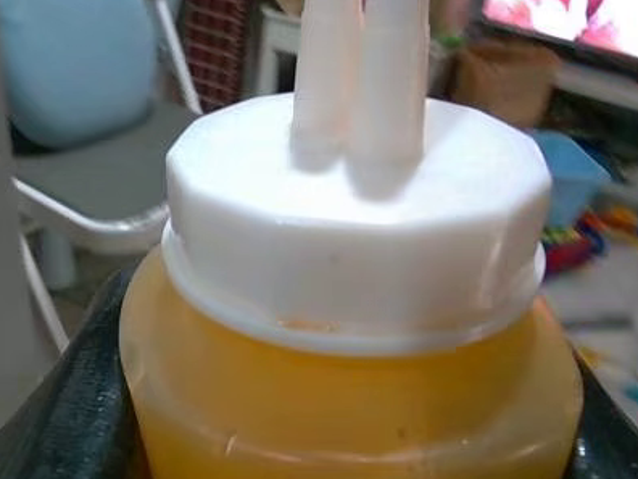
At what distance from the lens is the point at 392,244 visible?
0.055 m

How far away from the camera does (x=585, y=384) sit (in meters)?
0.070

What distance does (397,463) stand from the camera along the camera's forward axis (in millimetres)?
55

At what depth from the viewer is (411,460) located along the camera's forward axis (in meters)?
0.055

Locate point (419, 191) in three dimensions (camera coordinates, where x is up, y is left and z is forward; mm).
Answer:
(4, -9, 59)

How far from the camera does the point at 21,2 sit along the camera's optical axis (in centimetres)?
86.8

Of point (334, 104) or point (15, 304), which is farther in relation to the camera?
point (15, 304)

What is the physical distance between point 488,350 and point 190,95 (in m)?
1.161

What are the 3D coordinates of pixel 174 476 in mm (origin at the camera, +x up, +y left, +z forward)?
(-23, 14, 60)

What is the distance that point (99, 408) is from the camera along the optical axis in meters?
0.058

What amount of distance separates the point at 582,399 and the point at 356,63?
4.0cm

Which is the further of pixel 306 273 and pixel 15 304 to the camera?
pixel 15 304

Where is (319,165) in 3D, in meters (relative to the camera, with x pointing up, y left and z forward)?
(0.007, 0.000, 0.062)

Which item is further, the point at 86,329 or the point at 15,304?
the point at 15,304

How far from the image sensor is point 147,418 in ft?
0.198

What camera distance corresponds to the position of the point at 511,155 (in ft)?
0.220

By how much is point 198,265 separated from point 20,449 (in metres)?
0.023

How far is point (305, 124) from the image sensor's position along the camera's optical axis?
0.216ft

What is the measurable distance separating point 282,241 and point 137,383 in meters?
0.021

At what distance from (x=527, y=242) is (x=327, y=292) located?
20 mm

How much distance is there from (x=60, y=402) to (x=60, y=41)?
3.197 feet
